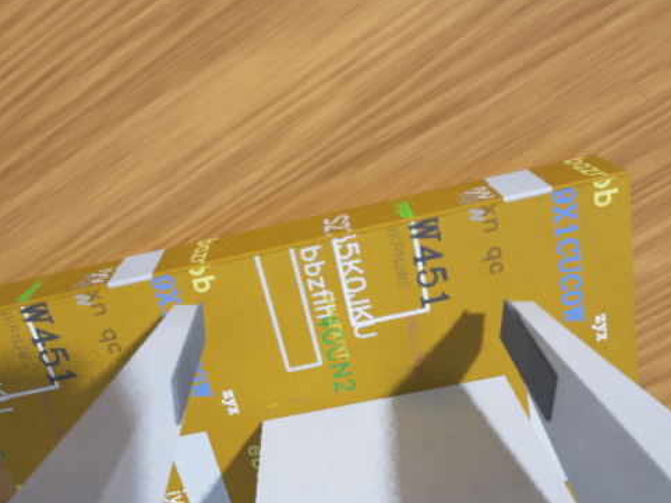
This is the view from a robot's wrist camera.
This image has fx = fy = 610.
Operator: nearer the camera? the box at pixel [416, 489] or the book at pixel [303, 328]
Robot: box
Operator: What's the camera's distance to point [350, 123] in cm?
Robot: 15.9
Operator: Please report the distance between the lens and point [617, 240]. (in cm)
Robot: 15.6
